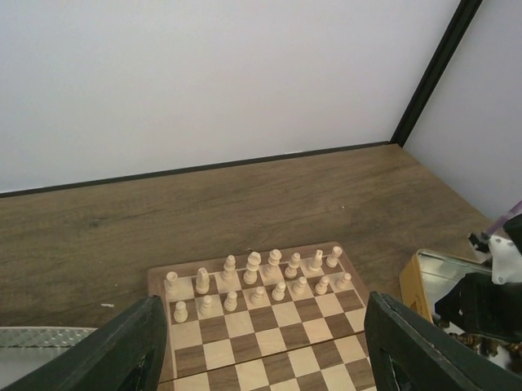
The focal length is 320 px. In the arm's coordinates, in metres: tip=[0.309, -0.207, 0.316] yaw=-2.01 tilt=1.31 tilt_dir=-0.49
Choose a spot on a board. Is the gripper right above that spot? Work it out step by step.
Board: pixel (223, 338)
Spot straight below the gripper: below the picture
Gap right in the picture ≈ -0.001 m
Gap up in the picture ≈ 0.126 m
Picture right, in the arm's axes = (cos(yaw), sin(yaw)) = (cos(-2.01), sin(-2.01)) = (-0.425, -0.905)
Picture up, in the arm's axes = (-sin(yaw), cos(yaw)) = (0.905, -0.425)
Move = gap right × picture right + gap up × picture up = -0.001 × (-0.425, -0.905) + 0.126 × (0.905, -0.425) = (0.114, -0.053) m
New position = tip + move = (0.309, -0.207) + (0.114, -0.053) = (0.423, -0.260) m
Distance to move = √(0.114² + (-0.053)²) = 0.126 m
Lined up (within 0.02 m)? 0.126 ≥ 0.02, so no
